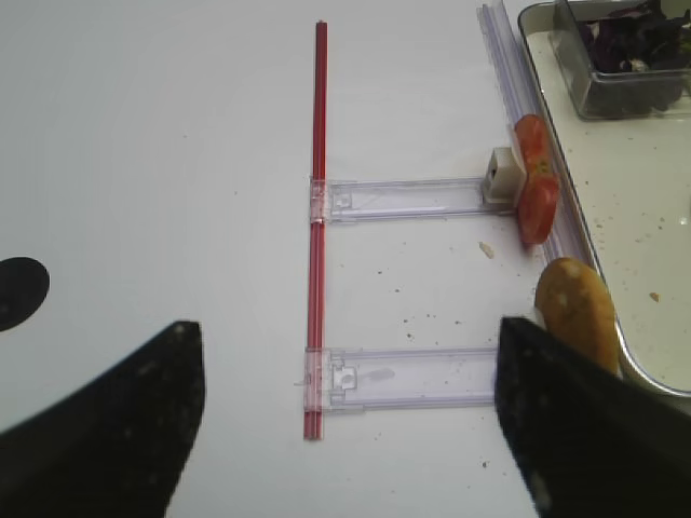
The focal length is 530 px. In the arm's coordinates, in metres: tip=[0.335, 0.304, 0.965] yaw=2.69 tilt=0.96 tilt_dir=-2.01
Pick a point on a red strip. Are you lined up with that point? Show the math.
Red strip: pixel (315, 307)
Where the gripper would land if lowered straight down: (353, 492)
Offset right in the picture ≈ -0.024 m
Offset up in the picture ≈ 0.114 m
Picture right, in the arm's axes = (cos(yaw), sin(yaw)) = (cos(2.69), sin(2.69)) = (-0.900, 0.436)
Picture up, in the arm's axes = (-sin(yaw), cos(yaw)) = (-0.436, -0.900)
Move = offset right × picture right + offset up × picture up = -0.024 × (-0.900, 0.436) + 0.114 × (-0.436, -0.900) = (-0.028, -0.113) m
Target = tip + move = (0.335, 0.304) + (-0.028, -0.113) = (0.307, 0.191) m
Length of the move = √((-0.028)² + (-0.113)²) = 0.116 m
Lined up (within 0.02 m)? 0.116 ≥ 0.02, so no
